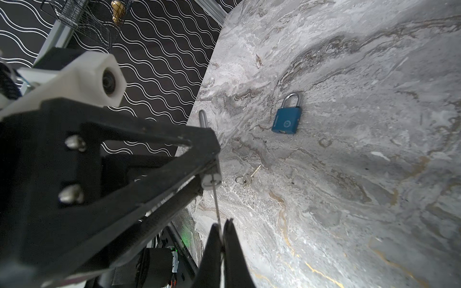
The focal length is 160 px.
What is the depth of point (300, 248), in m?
0.179
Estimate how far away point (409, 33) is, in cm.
16.7
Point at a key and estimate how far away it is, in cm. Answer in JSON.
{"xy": [247, 178], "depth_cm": 27.1}
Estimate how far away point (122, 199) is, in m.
0.062
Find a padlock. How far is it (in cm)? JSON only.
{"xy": [288, 114], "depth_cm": 23.4}
